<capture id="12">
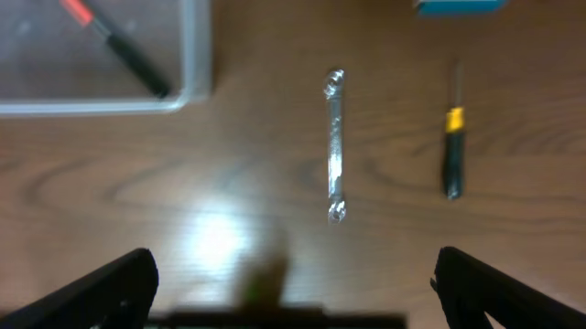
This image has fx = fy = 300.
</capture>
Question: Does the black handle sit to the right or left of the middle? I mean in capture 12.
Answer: left

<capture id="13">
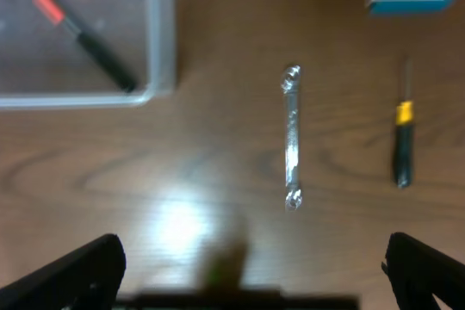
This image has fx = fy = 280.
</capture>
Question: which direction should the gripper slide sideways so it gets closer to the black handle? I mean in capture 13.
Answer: left

